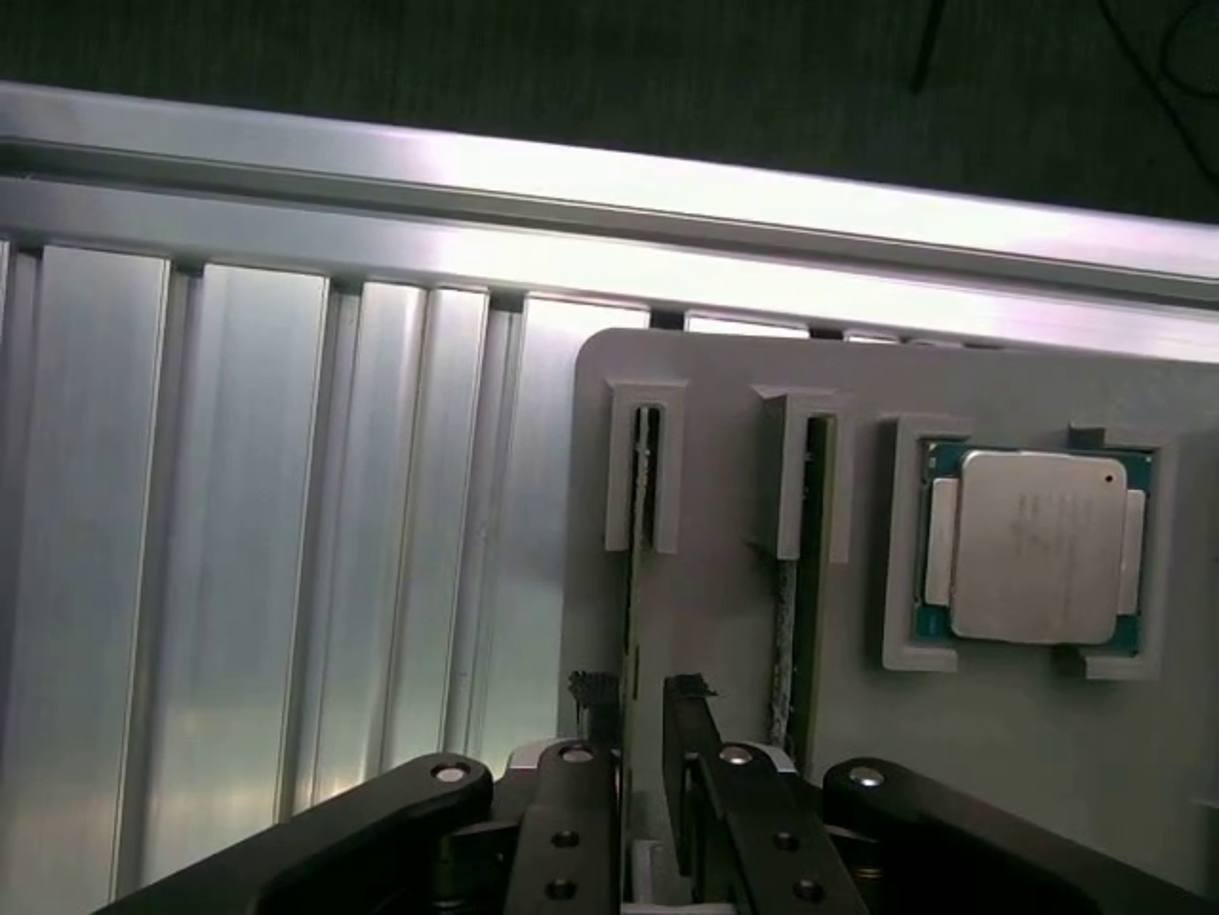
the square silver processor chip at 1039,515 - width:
37 millimeters
